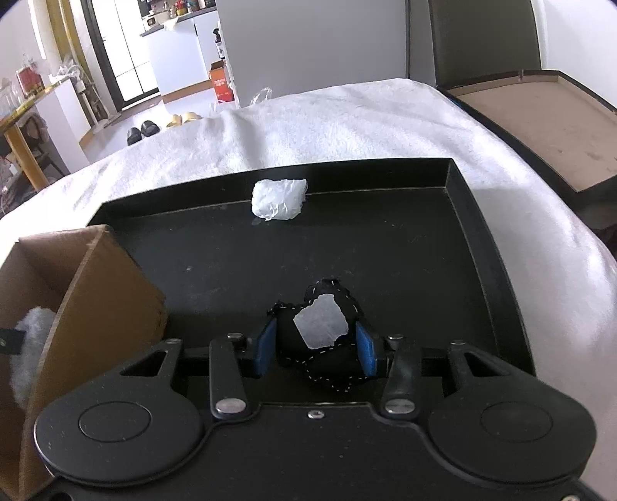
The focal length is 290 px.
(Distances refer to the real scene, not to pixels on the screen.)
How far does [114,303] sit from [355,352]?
0.138 metres

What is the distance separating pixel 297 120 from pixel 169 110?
7.028ft

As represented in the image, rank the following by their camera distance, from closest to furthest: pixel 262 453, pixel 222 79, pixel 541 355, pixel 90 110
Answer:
1. pixel 262 453
2. pixel 541 355
3. pixel 222 79
4. pixel 90 110

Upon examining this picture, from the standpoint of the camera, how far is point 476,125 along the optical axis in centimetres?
32.5

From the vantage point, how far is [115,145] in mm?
1704

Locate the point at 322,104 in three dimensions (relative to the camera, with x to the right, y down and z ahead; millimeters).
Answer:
(12, -242, 422)

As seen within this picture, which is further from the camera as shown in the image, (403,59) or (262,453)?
(403,59)

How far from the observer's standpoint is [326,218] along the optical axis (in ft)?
0.816

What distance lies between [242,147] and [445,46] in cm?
47.3

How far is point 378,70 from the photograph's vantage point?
1.270m

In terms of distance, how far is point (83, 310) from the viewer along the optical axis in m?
0.113

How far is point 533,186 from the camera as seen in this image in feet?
0.790

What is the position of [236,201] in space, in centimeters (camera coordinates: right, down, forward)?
(-8.0, -5.3, 28.1)

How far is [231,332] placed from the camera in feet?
0.628

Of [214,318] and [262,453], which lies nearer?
[262,453]

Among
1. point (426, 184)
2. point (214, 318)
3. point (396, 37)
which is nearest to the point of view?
point (214, 318)

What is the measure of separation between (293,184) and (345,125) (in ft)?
0.582

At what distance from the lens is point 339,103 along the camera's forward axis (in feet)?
1.365

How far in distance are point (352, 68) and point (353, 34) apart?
189 millimetres

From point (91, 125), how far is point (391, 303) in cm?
330.1

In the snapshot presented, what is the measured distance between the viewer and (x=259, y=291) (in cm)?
21.1

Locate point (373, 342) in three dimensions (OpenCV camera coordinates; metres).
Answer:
(0.020, 0.032, 0.097)

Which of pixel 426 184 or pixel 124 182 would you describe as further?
pixel 124 182
